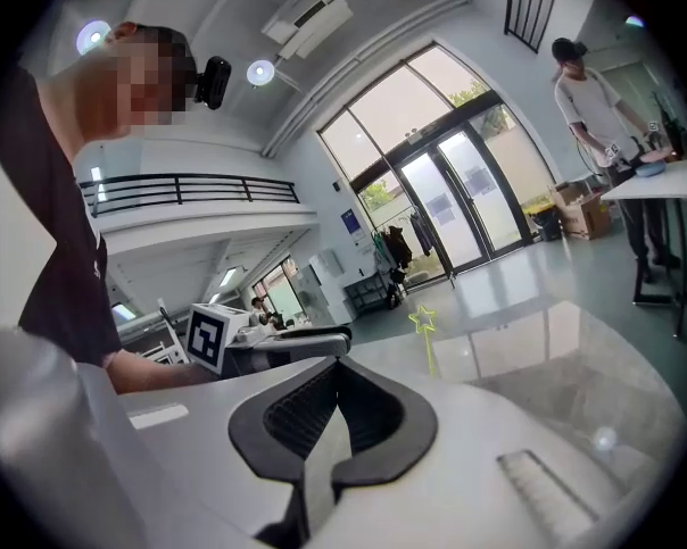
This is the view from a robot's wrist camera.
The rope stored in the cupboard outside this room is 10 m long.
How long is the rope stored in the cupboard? 10 m
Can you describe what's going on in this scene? A black gripper is held over a pale, shiny table in a bright, high-ceilinged room with large glass doors and a railed upper level. A person in a dark top is close by on the left, with a cube bearing a black-and-white marker near their arm. On the right, another person in a cap and a white top stands at a table.
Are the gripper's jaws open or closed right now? Closed, with the tips together
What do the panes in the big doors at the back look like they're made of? Glass
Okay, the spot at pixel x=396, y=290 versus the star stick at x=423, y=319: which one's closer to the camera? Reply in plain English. Between the spot at pixel x=396, y=290 and the star stick at x=423, y=319, the lens is nearest to the star stick at x=423, y=319.
